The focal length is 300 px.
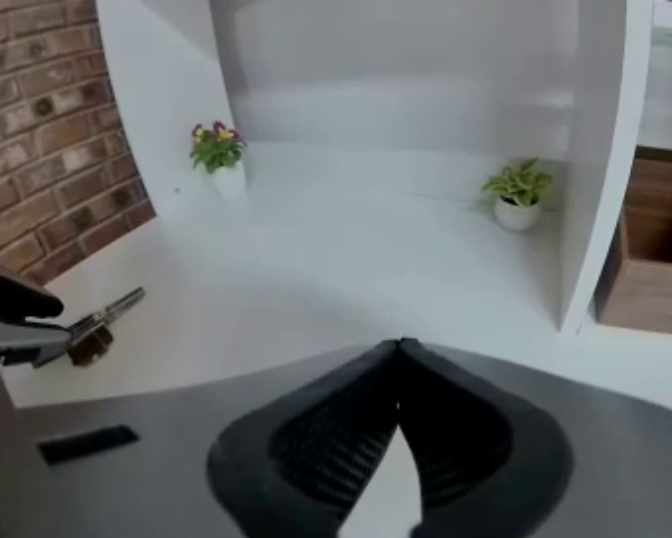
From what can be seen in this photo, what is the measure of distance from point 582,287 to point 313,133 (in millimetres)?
612

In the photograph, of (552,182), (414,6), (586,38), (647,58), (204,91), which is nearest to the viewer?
(647,58)

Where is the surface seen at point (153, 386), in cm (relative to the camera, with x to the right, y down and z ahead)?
(-17.3, 11.5, 27.5)

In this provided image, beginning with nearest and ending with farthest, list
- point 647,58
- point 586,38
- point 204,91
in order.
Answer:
point 647,58 < point 586,38 < point 204,91

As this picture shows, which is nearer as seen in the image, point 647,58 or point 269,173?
point 647,58

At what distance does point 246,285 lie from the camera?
0.370 meters

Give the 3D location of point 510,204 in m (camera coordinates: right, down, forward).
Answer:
(0.209, -0.071, 0.312)

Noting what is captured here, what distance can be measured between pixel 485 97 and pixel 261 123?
0.554m

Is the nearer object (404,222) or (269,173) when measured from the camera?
(404,222)

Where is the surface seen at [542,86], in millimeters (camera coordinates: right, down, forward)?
(311, -271, 325)

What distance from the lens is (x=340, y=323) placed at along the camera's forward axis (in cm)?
29.8

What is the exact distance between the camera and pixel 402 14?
37.3cm

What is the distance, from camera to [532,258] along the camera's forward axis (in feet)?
0.962

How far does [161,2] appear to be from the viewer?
406mm

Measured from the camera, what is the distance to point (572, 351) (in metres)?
0.202

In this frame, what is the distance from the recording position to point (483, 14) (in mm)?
306

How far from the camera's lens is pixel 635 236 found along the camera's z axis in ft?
0.676

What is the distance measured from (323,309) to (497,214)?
246 millimetres

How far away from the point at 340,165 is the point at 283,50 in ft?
1.005

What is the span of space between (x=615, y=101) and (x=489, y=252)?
23.2cm

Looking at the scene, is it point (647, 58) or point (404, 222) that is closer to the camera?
point (647, 58)

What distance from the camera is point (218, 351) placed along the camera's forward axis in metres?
0.299

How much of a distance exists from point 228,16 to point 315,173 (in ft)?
1.545
